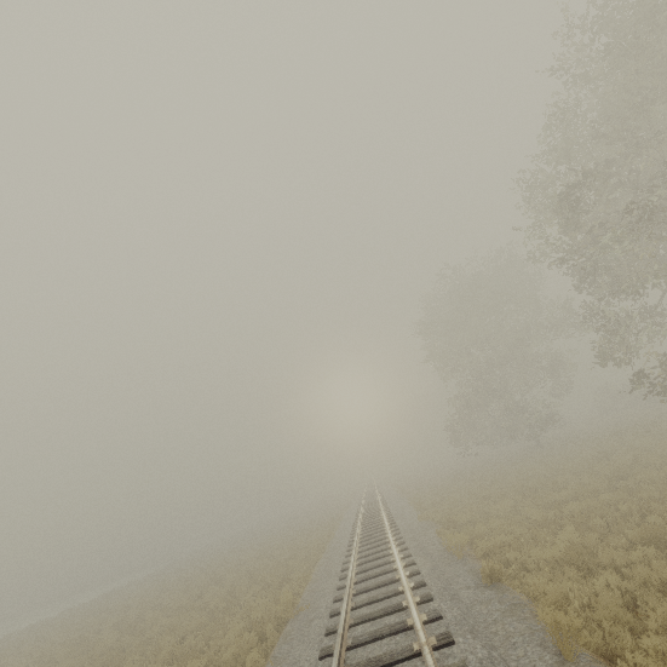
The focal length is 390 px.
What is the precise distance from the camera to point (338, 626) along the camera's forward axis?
27.3 ft

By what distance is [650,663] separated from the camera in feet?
15.7

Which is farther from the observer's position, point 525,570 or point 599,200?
point 599,200

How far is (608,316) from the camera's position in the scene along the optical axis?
19.4m

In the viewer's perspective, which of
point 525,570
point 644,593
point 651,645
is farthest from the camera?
point 525,570

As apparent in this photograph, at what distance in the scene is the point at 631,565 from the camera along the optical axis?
8011 millimetres

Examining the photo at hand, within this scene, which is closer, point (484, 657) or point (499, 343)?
point (484, 657)

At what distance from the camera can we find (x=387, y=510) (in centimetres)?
2547

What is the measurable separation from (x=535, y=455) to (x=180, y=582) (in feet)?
89.0

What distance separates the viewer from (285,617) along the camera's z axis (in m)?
11.4

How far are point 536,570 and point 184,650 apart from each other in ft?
33.7

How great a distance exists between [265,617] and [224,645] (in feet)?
4.65

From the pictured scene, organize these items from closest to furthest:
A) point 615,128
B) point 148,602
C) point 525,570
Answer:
point 525,570 < point 615,128 < point 148,602

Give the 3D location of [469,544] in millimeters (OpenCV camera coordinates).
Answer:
(4756, 7492, 13651)

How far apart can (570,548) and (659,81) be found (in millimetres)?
16005

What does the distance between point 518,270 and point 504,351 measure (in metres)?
8.06

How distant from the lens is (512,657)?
5654 mm

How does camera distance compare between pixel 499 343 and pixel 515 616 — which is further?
pixel 499 343

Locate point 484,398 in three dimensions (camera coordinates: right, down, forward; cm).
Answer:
(1178, 524, 3085)

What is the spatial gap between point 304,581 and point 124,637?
329 inches

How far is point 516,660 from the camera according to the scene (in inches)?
219

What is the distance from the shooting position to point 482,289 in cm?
3345
